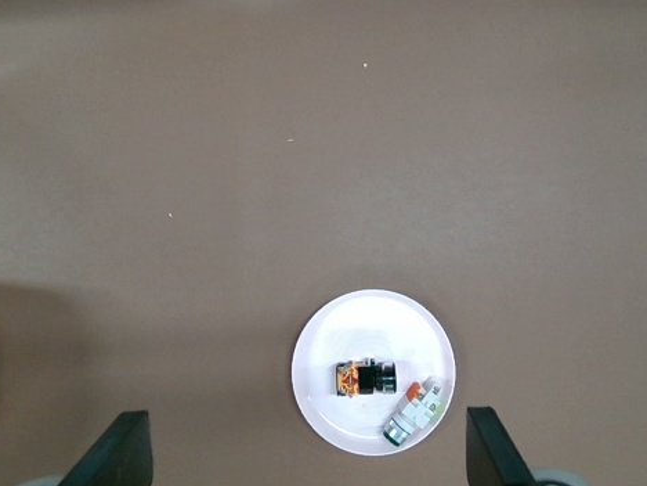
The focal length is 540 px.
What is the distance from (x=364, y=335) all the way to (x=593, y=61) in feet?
1.425

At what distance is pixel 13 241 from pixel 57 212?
2.44 inches

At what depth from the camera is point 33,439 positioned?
0.632 meters

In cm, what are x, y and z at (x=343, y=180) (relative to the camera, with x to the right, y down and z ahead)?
(2.4, -7.4, 63.6)

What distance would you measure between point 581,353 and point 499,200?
20.2 cm

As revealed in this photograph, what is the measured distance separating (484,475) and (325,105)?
558 millimetres

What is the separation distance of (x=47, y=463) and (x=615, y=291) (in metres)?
0.689

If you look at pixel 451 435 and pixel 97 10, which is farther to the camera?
pixel 97 10

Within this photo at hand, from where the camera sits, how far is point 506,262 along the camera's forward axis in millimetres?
624

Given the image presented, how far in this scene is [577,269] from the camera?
2.035 ft

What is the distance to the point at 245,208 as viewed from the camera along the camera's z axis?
63.8 cm

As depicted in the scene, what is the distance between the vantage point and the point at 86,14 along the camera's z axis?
657 millimetres

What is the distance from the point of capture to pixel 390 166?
635 mm

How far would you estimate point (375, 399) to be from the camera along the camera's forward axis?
0.619 m

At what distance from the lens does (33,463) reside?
631 mm

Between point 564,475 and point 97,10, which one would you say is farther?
point 97,10

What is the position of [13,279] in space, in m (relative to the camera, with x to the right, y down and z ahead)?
(-0.366, 0.042, 0.643)

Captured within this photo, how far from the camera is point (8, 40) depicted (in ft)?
2.161

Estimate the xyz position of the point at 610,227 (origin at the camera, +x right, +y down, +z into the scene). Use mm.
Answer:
(342, -18, 621)

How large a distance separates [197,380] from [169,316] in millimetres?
80
